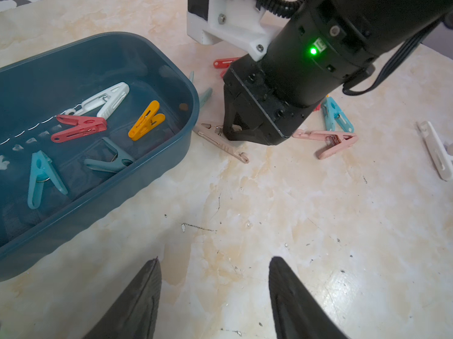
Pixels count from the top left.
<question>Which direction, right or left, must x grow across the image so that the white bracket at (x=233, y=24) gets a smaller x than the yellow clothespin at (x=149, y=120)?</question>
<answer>left</answer>
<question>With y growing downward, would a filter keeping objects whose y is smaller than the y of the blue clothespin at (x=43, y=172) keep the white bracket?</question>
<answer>yes</answer>
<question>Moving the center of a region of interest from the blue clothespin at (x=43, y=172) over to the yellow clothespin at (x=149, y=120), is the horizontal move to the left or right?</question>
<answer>right</answer>
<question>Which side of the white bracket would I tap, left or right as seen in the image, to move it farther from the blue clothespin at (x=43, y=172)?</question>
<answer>left</answer>
